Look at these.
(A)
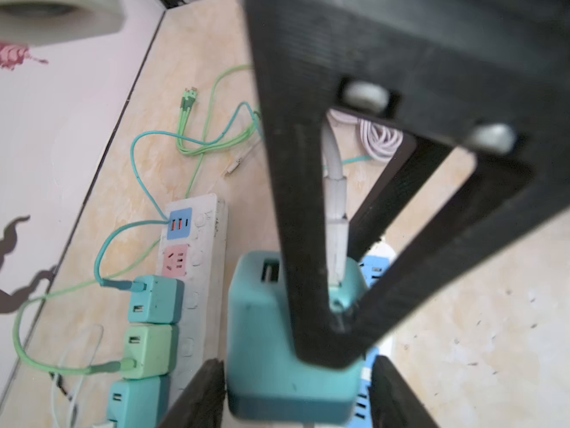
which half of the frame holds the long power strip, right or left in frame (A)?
Left

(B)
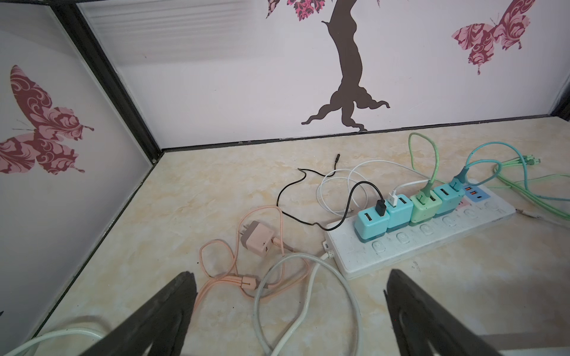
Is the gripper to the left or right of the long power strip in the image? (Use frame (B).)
Left

